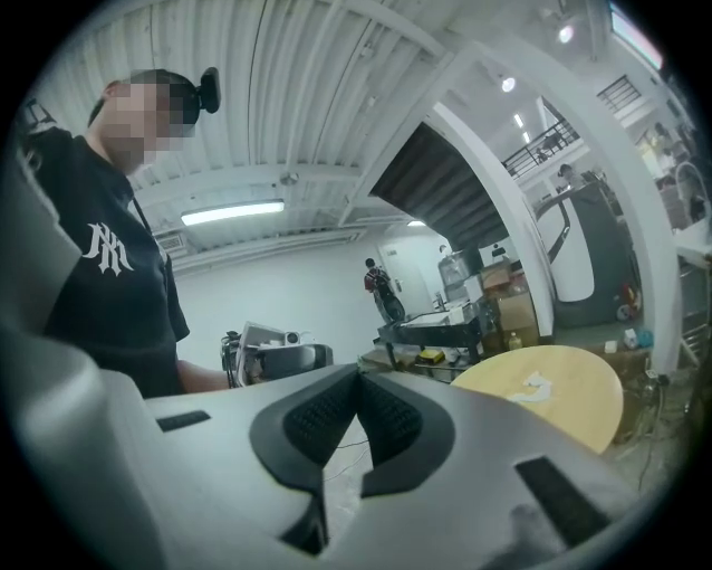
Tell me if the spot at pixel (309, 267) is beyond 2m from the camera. yes
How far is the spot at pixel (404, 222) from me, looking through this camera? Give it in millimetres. roughly 3723mm
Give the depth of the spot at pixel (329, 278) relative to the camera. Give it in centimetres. roughly 326.0cm
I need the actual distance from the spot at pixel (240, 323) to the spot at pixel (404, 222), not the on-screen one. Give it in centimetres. roughly 387.0cm
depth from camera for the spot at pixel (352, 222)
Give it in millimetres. roughly 2979mm
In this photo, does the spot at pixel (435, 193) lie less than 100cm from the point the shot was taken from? no
